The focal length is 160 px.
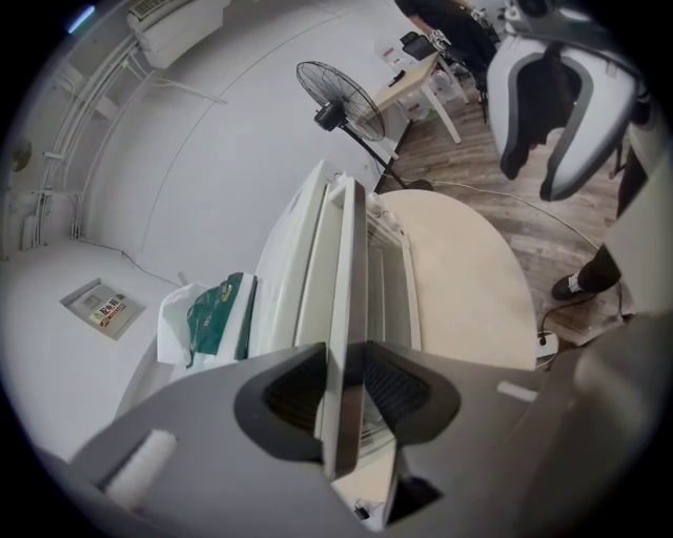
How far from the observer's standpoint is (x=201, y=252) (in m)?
1.193

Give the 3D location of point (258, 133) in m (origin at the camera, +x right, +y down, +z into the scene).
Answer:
(-0.772, -1.292, 1.174)

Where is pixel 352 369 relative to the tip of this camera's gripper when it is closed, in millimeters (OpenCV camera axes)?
(1, 11, -21)

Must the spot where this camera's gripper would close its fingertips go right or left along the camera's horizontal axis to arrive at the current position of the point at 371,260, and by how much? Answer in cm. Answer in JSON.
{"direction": "right", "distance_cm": 5.7}

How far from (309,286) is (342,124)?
130.2 centimetres

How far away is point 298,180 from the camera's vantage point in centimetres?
146.8

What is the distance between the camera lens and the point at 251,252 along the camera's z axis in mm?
1415

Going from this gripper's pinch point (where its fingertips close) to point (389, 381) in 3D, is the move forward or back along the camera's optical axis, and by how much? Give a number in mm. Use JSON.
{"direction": "back", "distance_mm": 44}

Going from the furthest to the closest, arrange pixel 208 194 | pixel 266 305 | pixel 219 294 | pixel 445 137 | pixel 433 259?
pixel 445 137
pixel 208 194
pixel 433 259
pixel 219 294
pixel 266 305

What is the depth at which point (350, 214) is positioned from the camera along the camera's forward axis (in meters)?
0.137

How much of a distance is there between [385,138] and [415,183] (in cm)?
105.2

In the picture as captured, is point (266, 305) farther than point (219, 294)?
No

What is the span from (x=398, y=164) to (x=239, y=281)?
2.318 meters

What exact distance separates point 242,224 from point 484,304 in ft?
5.428

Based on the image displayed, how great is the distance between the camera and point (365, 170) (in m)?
1.785

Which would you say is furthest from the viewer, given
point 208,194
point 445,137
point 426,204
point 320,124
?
point 445,137

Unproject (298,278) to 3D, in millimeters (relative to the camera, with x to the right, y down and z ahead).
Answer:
(-34, 11, 134)

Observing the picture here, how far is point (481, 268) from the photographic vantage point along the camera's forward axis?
214mm

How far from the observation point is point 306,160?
1.453 m

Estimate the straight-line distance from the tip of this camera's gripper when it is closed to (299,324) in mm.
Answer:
42

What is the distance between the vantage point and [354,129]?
3.289ft

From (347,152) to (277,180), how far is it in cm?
89.6

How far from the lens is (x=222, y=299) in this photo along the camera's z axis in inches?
6.17

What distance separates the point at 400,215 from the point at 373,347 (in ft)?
1.332

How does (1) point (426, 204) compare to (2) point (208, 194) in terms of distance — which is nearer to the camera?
(1) point (426, 204)

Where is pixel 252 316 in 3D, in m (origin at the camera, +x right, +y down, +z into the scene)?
(-0.099, 0.059, 0.169)

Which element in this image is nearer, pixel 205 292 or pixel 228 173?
pixel 205 292
